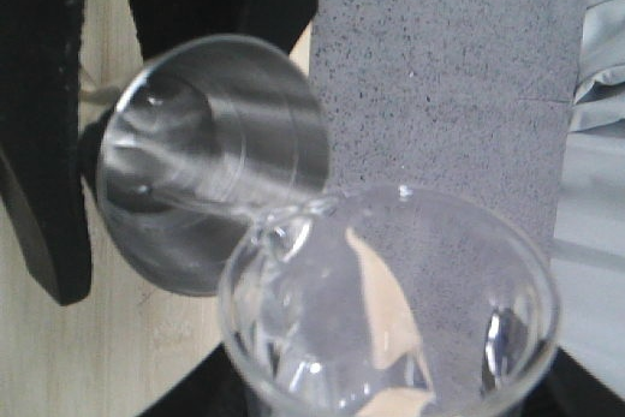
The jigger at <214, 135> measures 4cm across.
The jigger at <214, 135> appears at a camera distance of 12cm.
